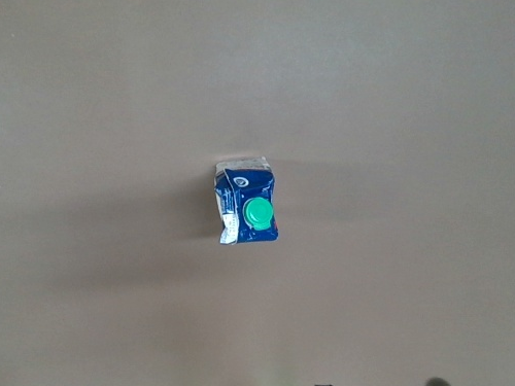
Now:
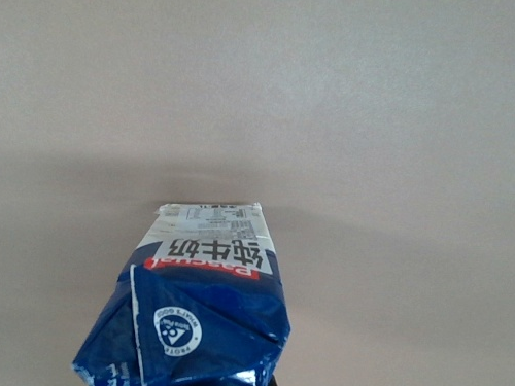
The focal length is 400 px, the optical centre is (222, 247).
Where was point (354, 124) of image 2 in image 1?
[302, 92]
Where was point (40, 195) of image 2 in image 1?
[141, 165]
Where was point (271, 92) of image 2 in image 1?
[255, 84]
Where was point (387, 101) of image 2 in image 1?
[316, 77]
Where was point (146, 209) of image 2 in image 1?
[200, 161]
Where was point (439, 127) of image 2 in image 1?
[346, 84]
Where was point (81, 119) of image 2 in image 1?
[158, 119]
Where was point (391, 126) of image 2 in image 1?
[321, 89]
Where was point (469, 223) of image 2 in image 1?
[375, 133]
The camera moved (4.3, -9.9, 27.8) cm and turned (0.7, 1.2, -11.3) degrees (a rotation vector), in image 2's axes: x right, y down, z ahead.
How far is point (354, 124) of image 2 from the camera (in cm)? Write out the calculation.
Match in image 1: (302, 92)
Lens distortion: small
With the camera's turn undone = (302, 92) rotated by (-0.7, -1.2, 11.3) degrees = (321, 116)
Disparity in x = 321 - 354 = -33 px
Pixels from centre = 321 - 222 = 99 px
Depth = (focal length · move right - pixels from centre · move ahead) / disparity = (400 · 4.3 - 99 · 27.8) / (-33) = (1720 - 2752.2) / (-33) = -1032.2 / (-33) = 31.3 cm
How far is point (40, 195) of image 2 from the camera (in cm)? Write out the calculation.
Match in image 1: (141, 165)
Lens distortion: small
With the camera's turn undone = (141, 165) rotated by (-0.7, -1.2, 11.3) degrees = (150, 155)
Disparity in x = 150 - 40 = 110 px
Pixels from centre = 150 - 222 = -72 px
Depth = (focal length · move right - pixels from centre · move ahead) / disparity = (400 · 4.3 - (-72) · 27.8) / 110 = (1720 - (-2001.6)) / 110 = 3721.6 / 110 = 33.8 cm
